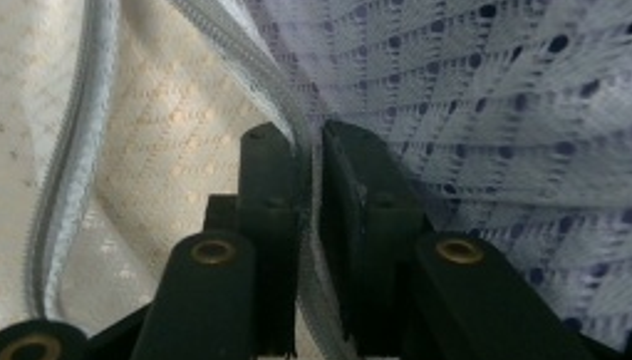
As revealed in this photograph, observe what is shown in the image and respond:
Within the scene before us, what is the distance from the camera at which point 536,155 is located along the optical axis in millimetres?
93

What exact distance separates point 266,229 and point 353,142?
0.025m

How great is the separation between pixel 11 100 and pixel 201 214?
2.09 inches

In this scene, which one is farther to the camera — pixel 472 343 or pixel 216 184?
pixel 216 184

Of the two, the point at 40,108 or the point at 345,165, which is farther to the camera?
the point at 40,108

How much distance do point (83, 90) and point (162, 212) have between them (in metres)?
0.032

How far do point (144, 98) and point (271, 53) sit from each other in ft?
0.090

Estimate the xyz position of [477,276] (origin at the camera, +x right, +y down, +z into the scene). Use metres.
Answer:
(0.019, 0.011, 0.068)

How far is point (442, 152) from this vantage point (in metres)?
0.097

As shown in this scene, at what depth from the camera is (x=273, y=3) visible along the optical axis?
10.2cm

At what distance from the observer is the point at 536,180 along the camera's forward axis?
0.094 m

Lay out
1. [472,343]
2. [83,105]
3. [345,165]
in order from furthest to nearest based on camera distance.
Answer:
[83,105] → [345,165] → [472,343]

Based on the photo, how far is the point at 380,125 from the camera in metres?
0.099

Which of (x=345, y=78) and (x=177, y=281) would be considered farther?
(x=345, y=78)

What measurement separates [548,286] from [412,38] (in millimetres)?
47

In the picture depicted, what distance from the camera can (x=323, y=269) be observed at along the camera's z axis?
0.095 metres

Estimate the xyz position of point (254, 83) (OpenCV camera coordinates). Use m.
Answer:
(-0.012, -0.018, 0.098)

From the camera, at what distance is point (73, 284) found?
11.3 centimetres

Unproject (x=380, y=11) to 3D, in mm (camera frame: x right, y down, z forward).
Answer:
(11, -29, 94)

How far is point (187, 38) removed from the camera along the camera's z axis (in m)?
0.104

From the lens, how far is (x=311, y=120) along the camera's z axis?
106mm

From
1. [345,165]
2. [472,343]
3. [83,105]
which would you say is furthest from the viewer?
[83,105]
